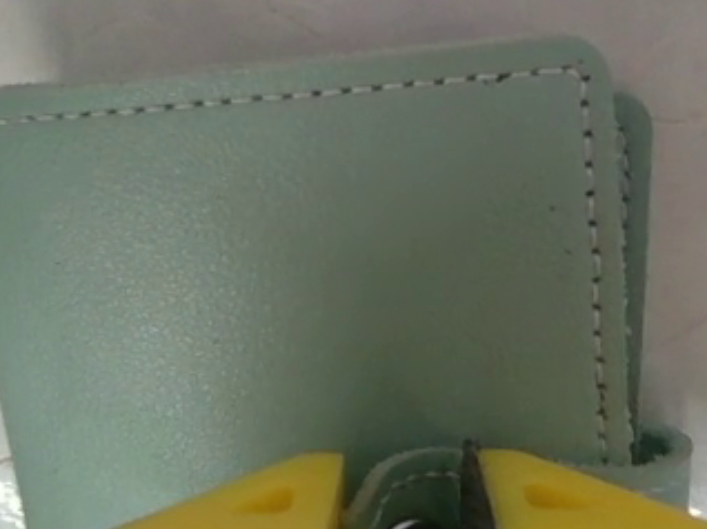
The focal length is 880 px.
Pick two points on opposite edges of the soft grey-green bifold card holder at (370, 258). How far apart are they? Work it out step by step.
True span ≈ 7.2 cm
Edge pixels: (3, 411), (634, 353)
Apparent span = √((634 - 3)² + (411 - 353)²) = 634 px
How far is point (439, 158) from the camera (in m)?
0.087
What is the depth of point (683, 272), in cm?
10.0
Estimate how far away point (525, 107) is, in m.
0.085
